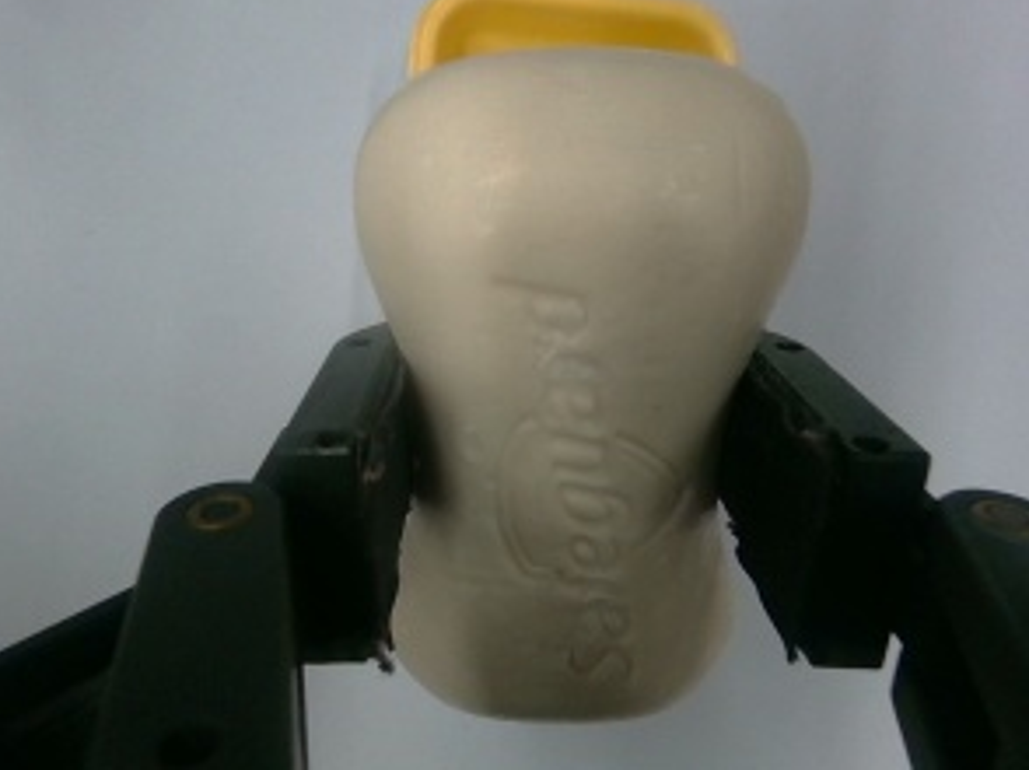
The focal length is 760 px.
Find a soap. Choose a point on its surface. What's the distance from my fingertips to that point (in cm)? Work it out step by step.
Where the fingertips would meet: at (548, 393), depth ~ 11.2 cm
Soap: at (586, 176), depth ~ 6.4 cm
Forward = object depth - fingertip depth = 6.4 - 11.2 = -4.8 cm
Right of the fingertips ~ -0.1 cm
Down from the fingertips ~ -2.1 cm
Total distance = sqrt(forward**2 + right**2 + down**2) = sqrt((-4.8)**2 + (-0.1)**2 + (-2.1)**2) = 5.2 cm
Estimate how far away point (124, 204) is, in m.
0.241
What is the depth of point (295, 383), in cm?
24.9
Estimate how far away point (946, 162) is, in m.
0.259
